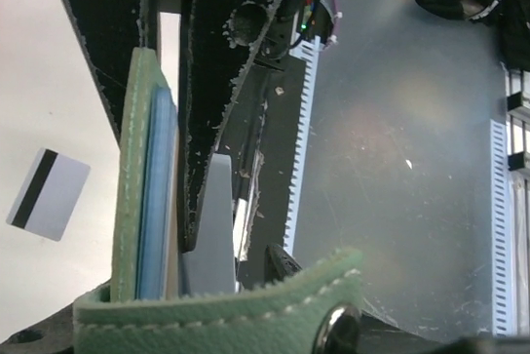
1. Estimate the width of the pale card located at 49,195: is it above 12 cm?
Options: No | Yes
No
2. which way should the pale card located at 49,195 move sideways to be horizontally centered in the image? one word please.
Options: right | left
right
